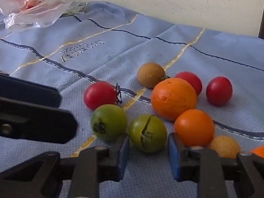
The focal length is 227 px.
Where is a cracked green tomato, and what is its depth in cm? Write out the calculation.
Location: (148, 137)
Edges: (141, 114), (154, 152)
Span in pixels = sqrt((154 - 141)^2 + (152 - 114)^2) = 40 px
Real span ≈ 2.9 cm
Depth = focal length * real span / span in pixels = 227 * 2.9 / 40 = 16.5 cm
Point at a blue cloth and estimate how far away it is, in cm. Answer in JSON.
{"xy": [213, 48], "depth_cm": 36.1}
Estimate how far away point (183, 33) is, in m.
0.405
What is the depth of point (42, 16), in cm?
33.8
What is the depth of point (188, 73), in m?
0.224
